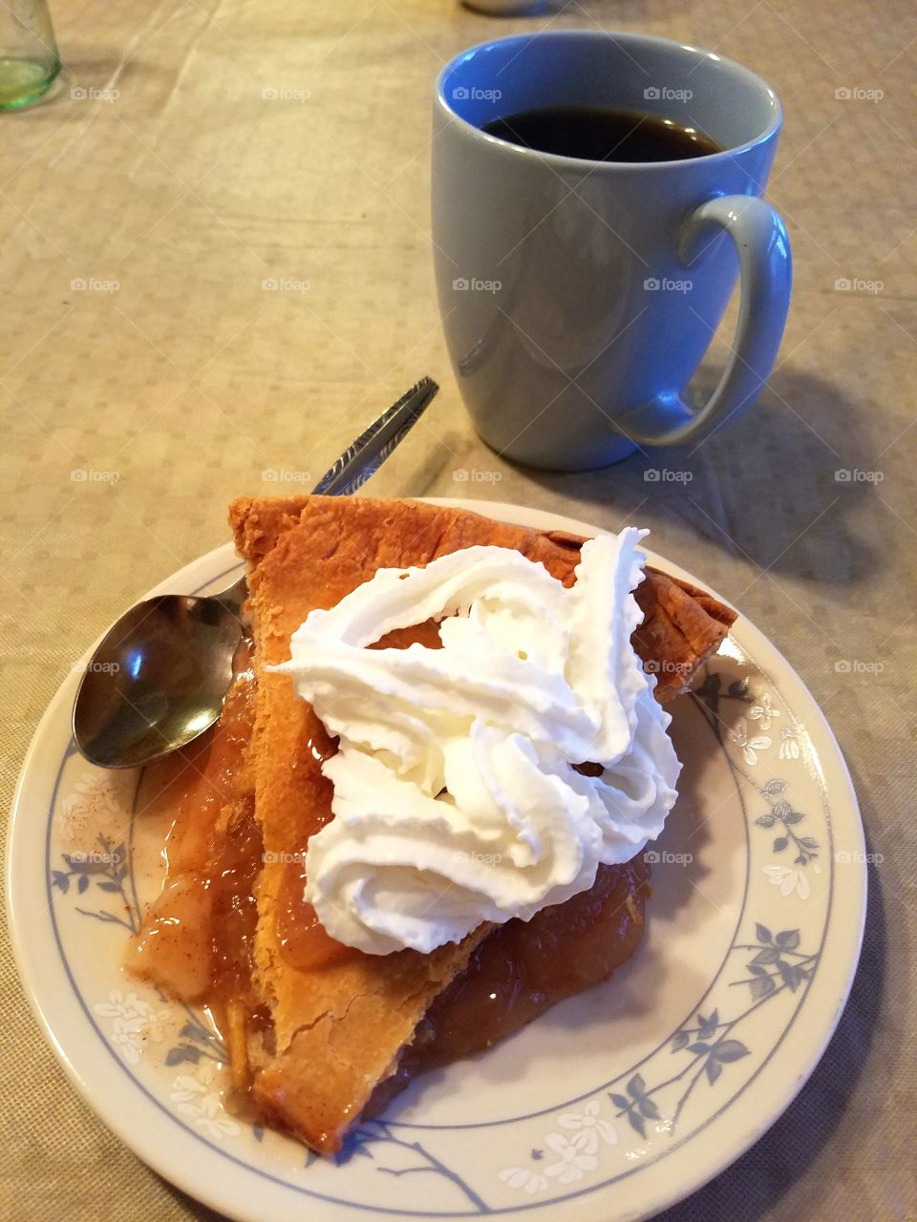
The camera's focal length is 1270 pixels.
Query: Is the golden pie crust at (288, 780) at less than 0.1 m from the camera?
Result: no
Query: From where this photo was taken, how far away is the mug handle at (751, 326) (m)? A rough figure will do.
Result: 0.27 m
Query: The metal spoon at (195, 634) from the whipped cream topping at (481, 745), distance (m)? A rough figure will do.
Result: 0.08 m
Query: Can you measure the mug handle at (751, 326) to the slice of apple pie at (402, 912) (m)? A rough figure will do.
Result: 0.14 m
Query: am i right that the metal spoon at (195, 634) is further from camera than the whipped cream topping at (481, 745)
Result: yes
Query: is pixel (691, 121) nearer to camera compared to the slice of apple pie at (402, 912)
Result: no
